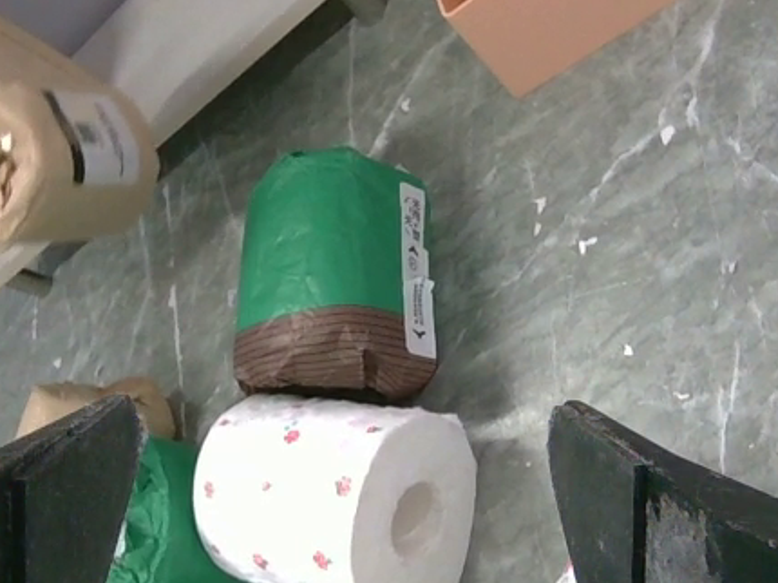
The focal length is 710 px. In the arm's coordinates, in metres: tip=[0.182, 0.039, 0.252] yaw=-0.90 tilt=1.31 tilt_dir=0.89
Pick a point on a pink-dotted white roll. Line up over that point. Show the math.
Pink-dotted white roll: at (333, 504)
Spot straight below the gripper: (684, 507)
Offset right in the picture ≈ -0.124 m
Offset up in the picture ≈ 0.000 m
Picture right, in the arm's axes = (cos(yaw), sin(yaw)) = (cos(-0.90), sin(-0.90)) = (0.622, -0.783)
Picture up, in the arm's axes = (-sin(yaw), cos(yaw)) = (0.783, 0.622)
Move = offset right · picture right + offset up · picture up = -0.124 · (0.622, -0.783) + 0.000 · (0.783, 0.622) = (-0.077, 0.097) m
Target = tip + move = (0.182, 0.039) + (-0.077, 0.097) = (0.105, 0.136) m
Distance to move = √((-0.077)² + 0.097²) = 0.124 m
Already lined up (within 0.02 m)? 0.124 ≥ 0.02, so no
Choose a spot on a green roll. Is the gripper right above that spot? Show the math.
Green roll: at (333, 305)
Spot straight below the gripper: (684, 507)
Offset right in the picture ≈ -0.133 m
Offset up in the picture ≈ 0.102 m
Picture right, in the arm's axes = (cos(yaw), sin(yaw)) = (cos(-0.90), sin(-0.90)) = (0.622, -0.783)
Picture up, in the arm's axes = (-sin(yaw), cos(yaw)) = (0.783, 0.622)
Move = offset right · picture right + offset up · picture up = -0.133 · (0.622, -0.783) + 0.102 · (0.783, 0.622) = (-0.003, 0.168) m
Target = tip + move = (0.182, 0.039) + (-0.003, 0.168) = (0.179, 0.207) m
Distance to move = √((-0.003)² + 0.168²) = 0.168 m
Lined up (within 0.02 m)? 0.168 ≥ 0.02, so no
